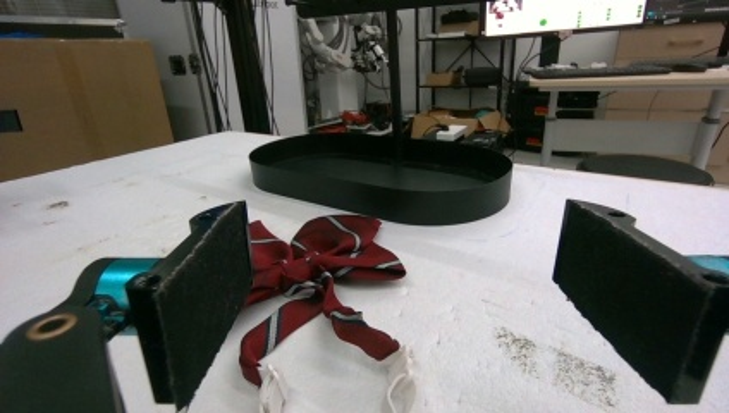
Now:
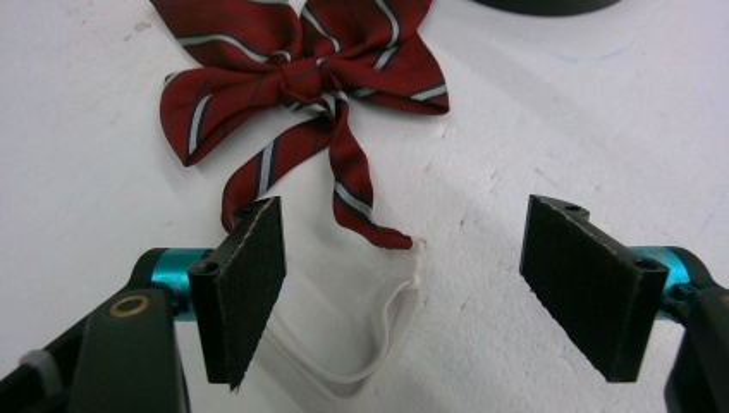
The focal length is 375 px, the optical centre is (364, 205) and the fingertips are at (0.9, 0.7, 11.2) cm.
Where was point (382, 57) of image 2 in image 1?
[352, 255]
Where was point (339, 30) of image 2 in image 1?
[318, 246]
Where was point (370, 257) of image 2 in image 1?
[369, 378]
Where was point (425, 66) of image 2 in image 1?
[382, 253]
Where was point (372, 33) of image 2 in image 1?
[342, 241]
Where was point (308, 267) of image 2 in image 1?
[316, 396]
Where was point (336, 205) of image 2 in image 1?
[335, 325]
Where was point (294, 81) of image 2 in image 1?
[291, 270]
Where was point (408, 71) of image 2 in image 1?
[371, 256]
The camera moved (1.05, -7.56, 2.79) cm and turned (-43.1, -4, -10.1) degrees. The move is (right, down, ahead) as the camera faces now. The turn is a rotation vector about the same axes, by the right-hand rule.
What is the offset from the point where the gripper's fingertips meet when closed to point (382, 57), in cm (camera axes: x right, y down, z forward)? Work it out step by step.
Same point in image 1: (352, 255)
Lens distortion: small
With the camera's turn undone = (352, 255) rotated by (43.1, 4, 10.1) degrees = (399, -62)
Shift in y = -62 - 57 = -119 px
Pixels from centre = -62 - 205 = -267 px
Depth = (focal length × move down - pixels from centre × move ahead) / shift = (375 × (-7.56) - (-267) × 2.79) / (-119) = (-2835 - (-744.93)) / (-119) = -2090.07 / (-119) = 17.6 cm
Right of the camera = (x - centre x) × depth / focal length = (382 - 364) × 17.6 / 375 = 0.8 cm
Down from the camera = (y - centre y) × depth / focal length = (57 - 205) × 17.6 / 375 = -6.9 cm
Offset = (right, down, depth) - fingertips = (0.8, -6.9, 17.6) - (0.9, 0.7, 11.2) = (-0.1, -7.6, 6.4) cm
Between the fingers? no
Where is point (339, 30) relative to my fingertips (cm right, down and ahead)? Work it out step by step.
Same point in image 1: (318, 246)
Lens distortion: small
With the camera's turn undone = (318, 246) rotated by (43.1, 4, 10.1) degrees = (360, -83)
Shift in y = -83 - 30 = -113 px
Pixels from centre = -83 - 205 = -288 px
Depth = (focal length × move down - pixels from centre × move ahead) / shift = (375 × (-7.56) - (-288) × 2.79) / (-113) = (-2835 - (-803.52)) / (-113) = -2031.48 / (-113) = 18.0 cm
Right of the camera = (x - centre x) × depth / focal length = (339 - 364) × 18.0 / 375 = -1.2 cm
Down from the camera = (y - centre y) × depth / focal length = (30 - 205) × 18.0 / 375 = -8.4 cm
Offset = (right, down, depth) - fingertips = (-1.2, -8.4, 18.0) - (0.9, 0.7, 11.2) = (-2.1, -9.1, 6.8) cm
Between the fingers? no
